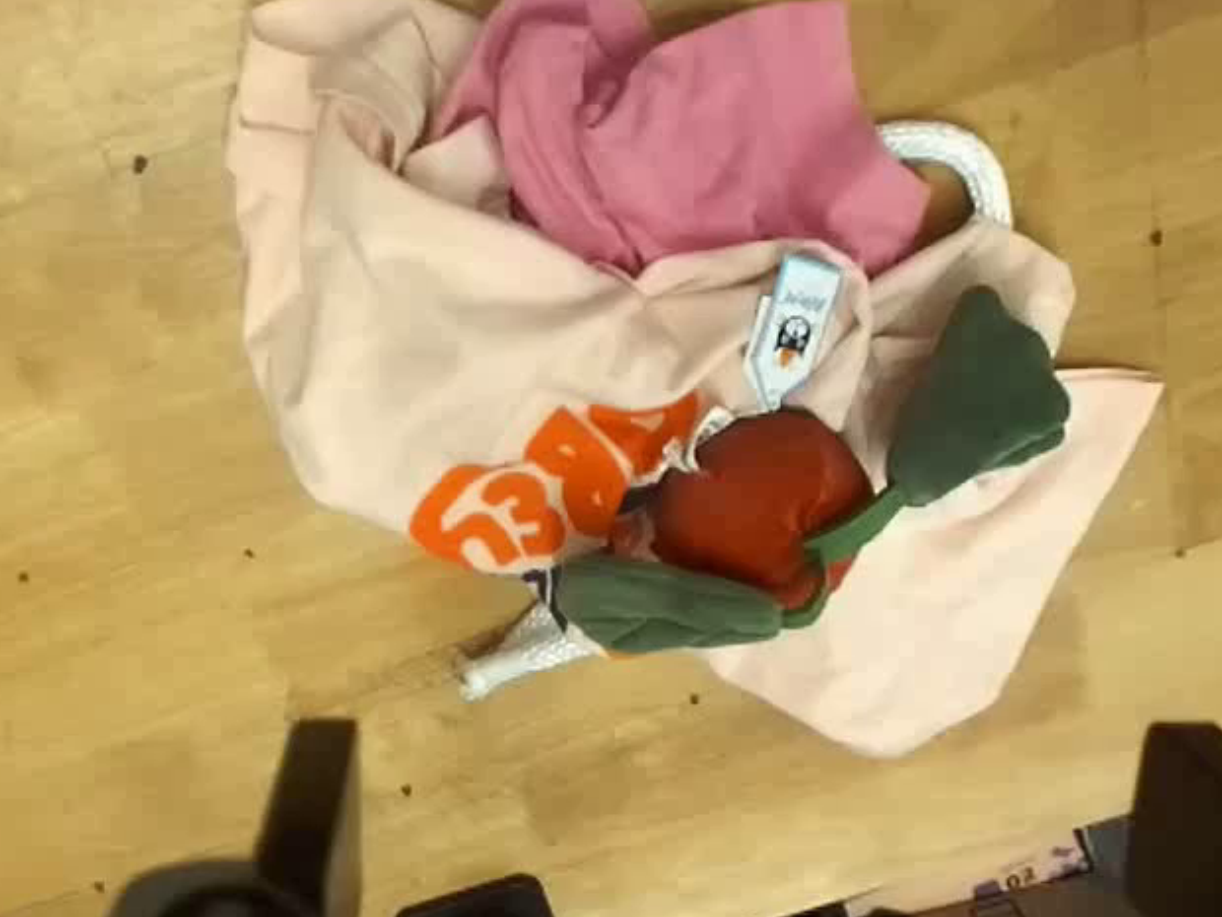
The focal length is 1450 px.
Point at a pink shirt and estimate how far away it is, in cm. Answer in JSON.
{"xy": [692, 139], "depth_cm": 50.6}
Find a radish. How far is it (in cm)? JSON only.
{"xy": [761, 495], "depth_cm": 50.7}
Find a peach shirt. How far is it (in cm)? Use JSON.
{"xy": [464, 316], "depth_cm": 49.3}
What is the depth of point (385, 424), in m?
0.51
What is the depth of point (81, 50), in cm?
49.6
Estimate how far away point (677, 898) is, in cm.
72.6
